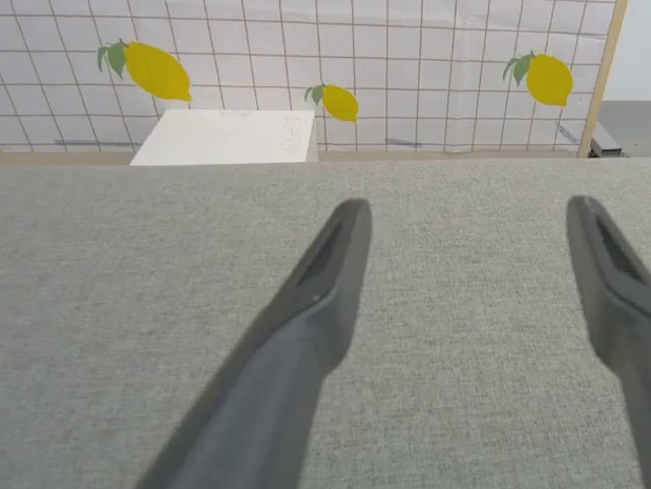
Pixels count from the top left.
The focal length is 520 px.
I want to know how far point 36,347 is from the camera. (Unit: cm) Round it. 23 centimetres or so.
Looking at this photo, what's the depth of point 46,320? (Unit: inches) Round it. That's 9 inches.
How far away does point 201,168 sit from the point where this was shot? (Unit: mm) About 332 millimetres.
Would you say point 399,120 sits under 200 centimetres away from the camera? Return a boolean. true
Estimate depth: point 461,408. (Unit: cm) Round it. It's about 18 centimetres away.
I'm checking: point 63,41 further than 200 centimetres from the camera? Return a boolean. false
